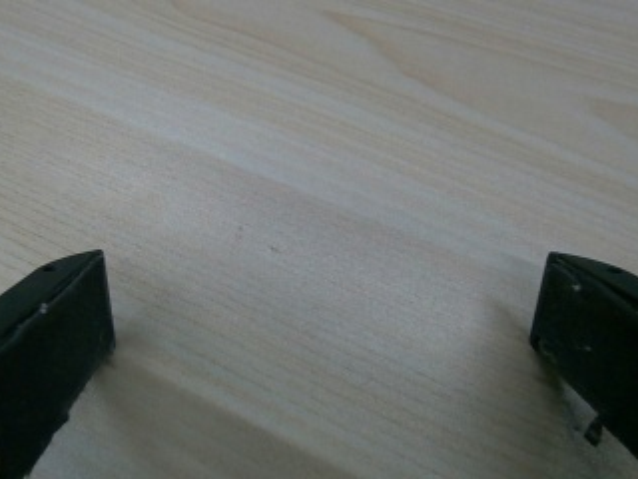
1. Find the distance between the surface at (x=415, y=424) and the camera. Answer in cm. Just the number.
9.0
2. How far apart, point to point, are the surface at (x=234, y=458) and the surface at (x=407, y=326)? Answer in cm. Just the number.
4.6
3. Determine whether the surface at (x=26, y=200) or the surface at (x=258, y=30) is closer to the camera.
surface at (x=26, y=200)
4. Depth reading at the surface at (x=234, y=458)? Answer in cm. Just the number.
8.5
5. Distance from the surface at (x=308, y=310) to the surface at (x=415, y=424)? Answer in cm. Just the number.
3.2
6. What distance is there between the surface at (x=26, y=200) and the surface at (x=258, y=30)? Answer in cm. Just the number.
8.8
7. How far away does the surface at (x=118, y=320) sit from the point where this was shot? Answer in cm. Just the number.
9.5
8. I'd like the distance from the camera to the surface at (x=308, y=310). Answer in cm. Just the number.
10.0
